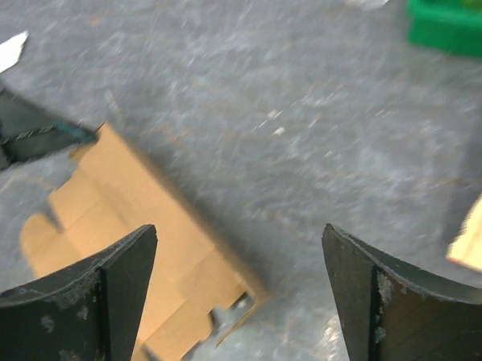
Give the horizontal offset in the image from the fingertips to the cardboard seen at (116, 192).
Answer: 11.5 cm to the left, more or less.
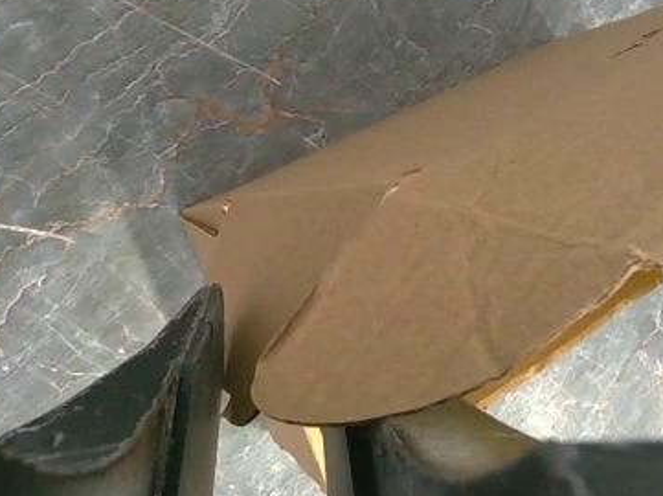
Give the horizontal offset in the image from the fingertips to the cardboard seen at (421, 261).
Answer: 2.3 cm to the right, more or less.
